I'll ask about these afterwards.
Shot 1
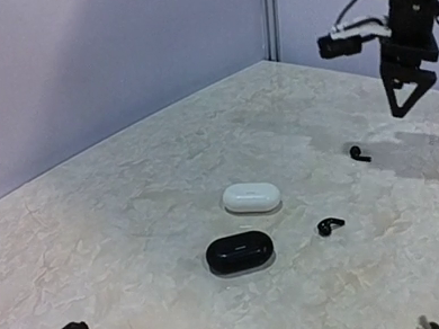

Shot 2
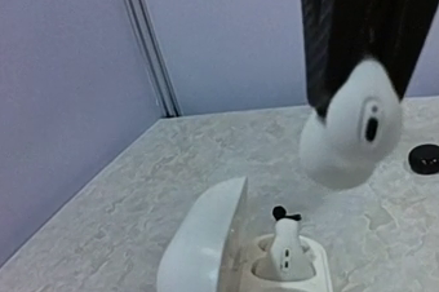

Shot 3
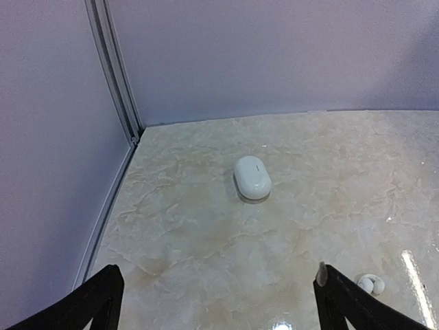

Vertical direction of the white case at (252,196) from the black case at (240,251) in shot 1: up
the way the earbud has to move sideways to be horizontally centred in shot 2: left.
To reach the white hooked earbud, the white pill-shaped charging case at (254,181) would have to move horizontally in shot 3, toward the right.
